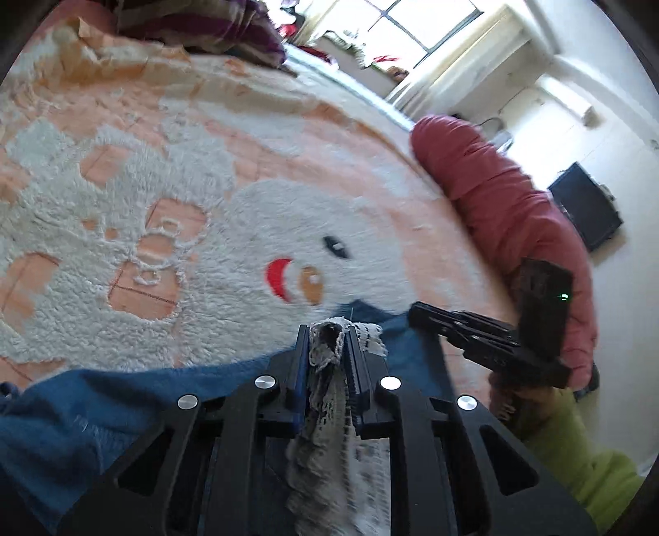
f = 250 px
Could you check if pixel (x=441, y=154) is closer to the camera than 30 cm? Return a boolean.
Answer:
False
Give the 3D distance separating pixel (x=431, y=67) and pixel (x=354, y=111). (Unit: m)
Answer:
I'd say 2.385 m.
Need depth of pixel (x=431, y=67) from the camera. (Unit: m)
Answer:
1.920 m from the camera.
